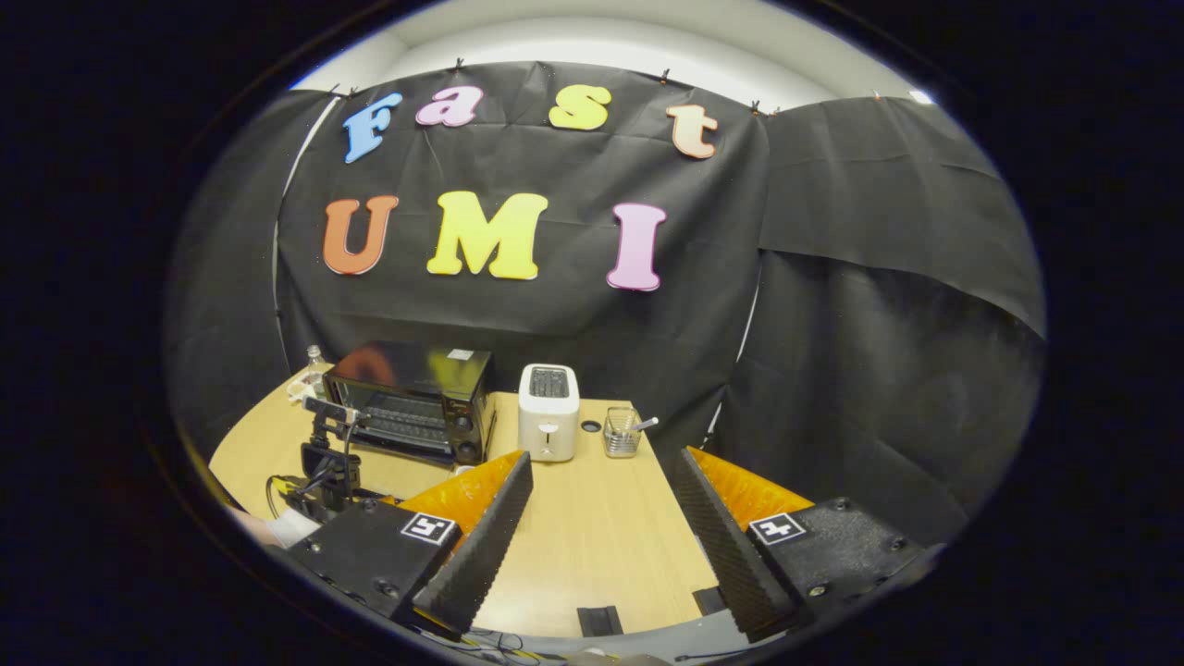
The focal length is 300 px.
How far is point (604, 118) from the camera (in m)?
0.706
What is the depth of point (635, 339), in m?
0.945
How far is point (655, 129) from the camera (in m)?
0.730
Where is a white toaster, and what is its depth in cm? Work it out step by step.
Location: (548, 391)
Edges: (519, 412), (577, 412)
Size in the image = 577 - 519 = 58 px
True size: about 11.3 cm
Depth = focal length * true size / size in the image = 300 * 11.3 / 58 = 58.4 cm
